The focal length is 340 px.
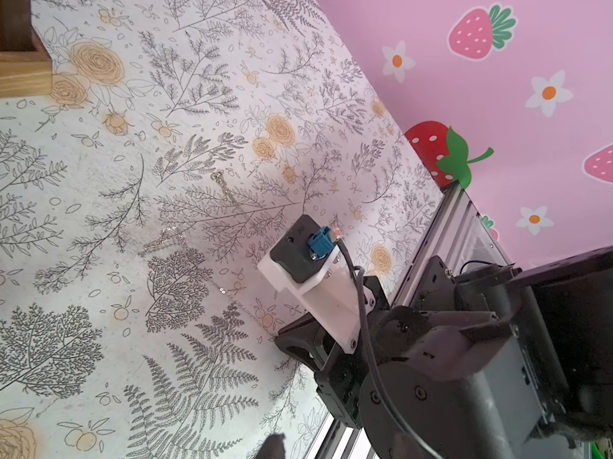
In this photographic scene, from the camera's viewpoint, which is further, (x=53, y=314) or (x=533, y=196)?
(x=533, y=196)

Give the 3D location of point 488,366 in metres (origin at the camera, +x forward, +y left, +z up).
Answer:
(0.135, -0.079, -0.056)

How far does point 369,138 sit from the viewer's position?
0.522 m

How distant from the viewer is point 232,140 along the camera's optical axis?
0.382 metres

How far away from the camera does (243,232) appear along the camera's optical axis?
13.84 inches

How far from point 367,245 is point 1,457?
1.200 ft

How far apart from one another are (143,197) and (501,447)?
30.5 cm

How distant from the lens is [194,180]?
0.342 m

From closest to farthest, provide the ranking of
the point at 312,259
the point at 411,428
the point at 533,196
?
1. the point at 411,428
2. the point at 312,259
3. the point at 533,196

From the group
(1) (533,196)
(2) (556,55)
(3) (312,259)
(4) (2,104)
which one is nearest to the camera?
(3) (312,259)

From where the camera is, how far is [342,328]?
0.230 metres

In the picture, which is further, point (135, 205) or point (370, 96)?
point (370, 96)

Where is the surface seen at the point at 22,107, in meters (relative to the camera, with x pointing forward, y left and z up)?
(0.287, 0.208, 0.083)

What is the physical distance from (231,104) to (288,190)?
10.7 centimetres

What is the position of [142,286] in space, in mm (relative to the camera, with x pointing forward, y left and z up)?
(287, 128, -44)

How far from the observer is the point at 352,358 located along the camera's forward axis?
0.240m

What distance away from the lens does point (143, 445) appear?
0.251 m

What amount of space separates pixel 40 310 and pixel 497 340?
0.941 ft

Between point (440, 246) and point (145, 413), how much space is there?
454 mm

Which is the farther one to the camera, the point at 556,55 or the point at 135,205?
the point at 556,55

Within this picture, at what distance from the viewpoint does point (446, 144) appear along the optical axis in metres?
0.612

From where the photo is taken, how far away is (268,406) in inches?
12.13

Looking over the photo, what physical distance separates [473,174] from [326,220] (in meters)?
0.363
